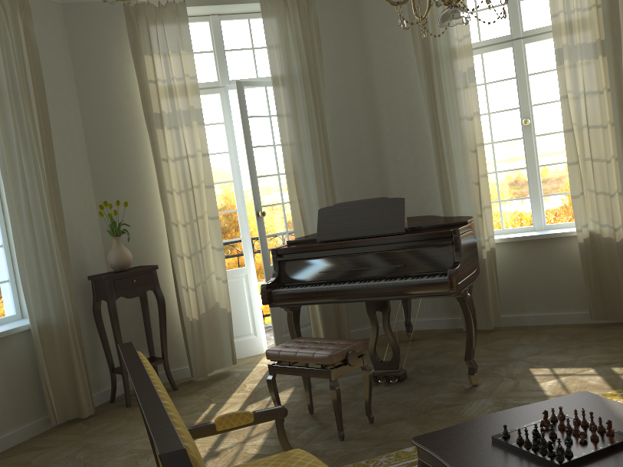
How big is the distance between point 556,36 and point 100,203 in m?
4.26

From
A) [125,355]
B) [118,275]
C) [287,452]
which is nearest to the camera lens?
[125,355]

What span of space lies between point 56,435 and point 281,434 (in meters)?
3.06

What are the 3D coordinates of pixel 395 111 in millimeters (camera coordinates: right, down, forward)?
(832, -1213, 6816)

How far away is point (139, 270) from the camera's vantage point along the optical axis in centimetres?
575

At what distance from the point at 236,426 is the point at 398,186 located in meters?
4.54

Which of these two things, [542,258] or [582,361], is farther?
[542,258]

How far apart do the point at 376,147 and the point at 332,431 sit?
11.1 ft

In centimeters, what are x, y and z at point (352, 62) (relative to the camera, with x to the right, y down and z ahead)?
(41, -171, 685)

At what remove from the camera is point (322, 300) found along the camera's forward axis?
16.4ft

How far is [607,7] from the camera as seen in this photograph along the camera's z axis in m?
5.77

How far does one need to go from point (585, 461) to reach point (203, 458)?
8.41 ft

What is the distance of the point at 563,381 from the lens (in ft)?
15.5

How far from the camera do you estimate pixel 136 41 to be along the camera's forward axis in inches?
236

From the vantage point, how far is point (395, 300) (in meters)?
7.03

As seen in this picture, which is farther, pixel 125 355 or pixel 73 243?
pixel 73 243

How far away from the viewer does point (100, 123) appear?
19.9 ft

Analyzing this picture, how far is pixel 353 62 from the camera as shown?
6.85m

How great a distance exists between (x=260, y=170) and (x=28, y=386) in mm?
2841

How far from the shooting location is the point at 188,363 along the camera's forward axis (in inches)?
245

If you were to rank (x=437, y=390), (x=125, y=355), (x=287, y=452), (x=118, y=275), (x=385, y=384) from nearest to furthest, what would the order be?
(x=125, y=355)
(x=287, y=452)
(x=437, y=390)
(x=385, y=384)
(x=118, y=275)

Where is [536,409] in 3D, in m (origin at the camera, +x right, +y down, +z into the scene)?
(0.96, 0.75, 2.91)
